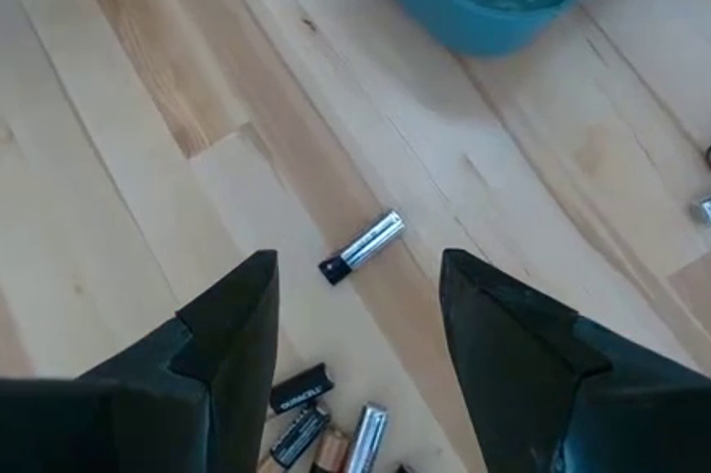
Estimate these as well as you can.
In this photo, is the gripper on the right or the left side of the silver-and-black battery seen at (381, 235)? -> Left.
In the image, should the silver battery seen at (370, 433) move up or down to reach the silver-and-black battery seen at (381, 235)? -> Up.
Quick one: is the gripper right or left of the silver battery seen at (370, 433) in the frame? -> Left.
